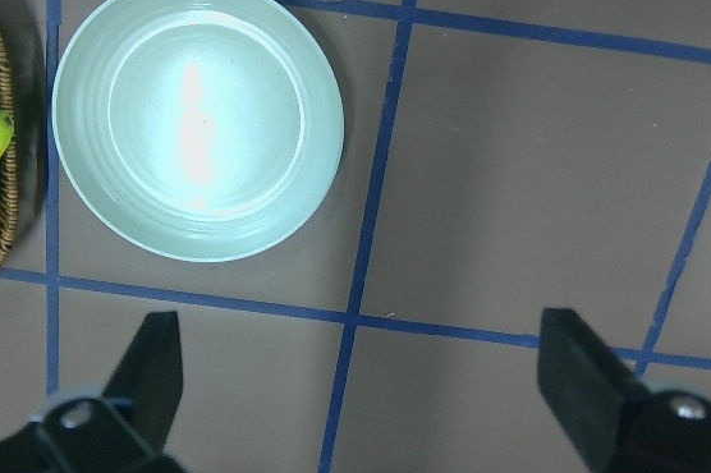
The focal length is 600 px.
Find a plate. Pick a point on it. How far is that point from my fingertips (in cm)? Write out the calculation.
Where the fingertips would meet: pixel (358, 322), depth ≈ 15.9 cm
Plate: pixel (198, 105), depth ≈ 41.6 cm
Forward = object depth − fingertip depth = 41.6 − 15.9 = 25.7 cm
Right of the fingertips ≈ -9.2 cm
Down from the fingertips ≈ -8.9 cm
Distance = √(forward² + right² + down²) = √(25.7² + (-9.2)² + (-8.9)²) = 28.7 cm
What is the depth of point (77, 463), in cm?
8.5
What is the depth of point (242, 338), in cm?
48.2
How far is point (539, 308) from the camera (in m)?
0.47
